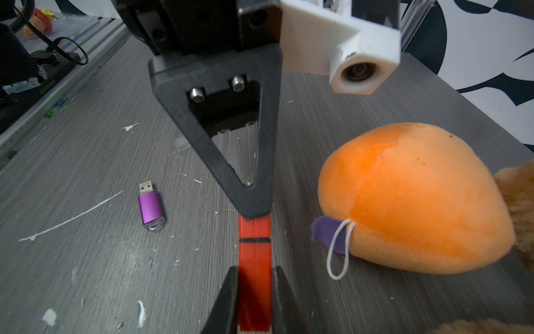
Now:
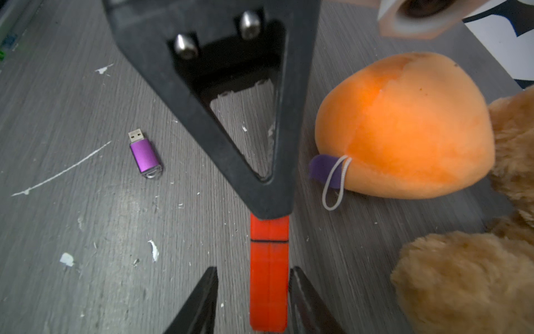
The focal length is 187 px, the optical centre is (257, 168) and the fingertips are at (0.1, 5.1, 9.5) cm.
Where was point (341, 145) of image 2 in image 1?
[343, 208]
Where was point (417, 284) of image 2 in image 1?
out of view
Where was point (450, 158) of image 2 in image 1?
[462, 231]
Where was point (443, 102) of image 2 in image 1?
[443, 171]
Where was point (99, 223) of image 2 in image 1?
[91, 276]
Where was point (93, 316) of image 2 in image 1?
out of view
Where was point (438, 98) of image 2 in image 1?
[437, 167]
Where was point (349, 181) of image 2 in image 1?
[355, 247]
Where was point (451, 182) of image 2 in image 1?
[469, 258]
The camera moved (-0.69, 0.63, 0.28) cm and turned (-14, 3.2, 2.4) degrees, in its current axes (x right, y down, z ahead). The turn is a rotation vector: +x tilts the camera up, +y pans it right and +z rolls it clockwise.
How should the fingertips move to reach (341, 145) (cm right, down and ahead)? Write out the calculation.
Match in image 1: (343, 208)
Lens distortion: small, but non-square pixels can throw off triangulation
Depth by eye ≈ 13.8 cm
Right of the camera = (x − centre x) × depth / focal length = (341 − 257) × 13.8 / 187 = 6.2 cm
Down from the camera = (y − centre y) × depth / focal length = (145 − 168) × 13.8 / 187 = -1.7 cm
Offset = (right, down, depth) − fingertips = (6.2, -1.7, 13.8) − (0.1, 5.1, 9.5) = (6.1, -6.8, 4.3) cm
Would the fingertips close on that exact spot? no
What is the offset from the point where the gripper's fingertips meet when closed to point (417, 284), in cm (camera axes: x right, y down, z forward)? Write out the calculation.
Match in image 1: out of view, so can't triangulate
Depth by eye ≈ 11.3 cm
Right of the camera ≈ 9.7 cm
Down from the camera ≈ 6.6 cm
Offset = (right, down, depth) − fingertips = (9.7, 6.6, 11.3) − (0.1, 5.1, 9.5) = (9.6, 1.5, 1.8) cm
Would the fingertips close on that exact spot? no
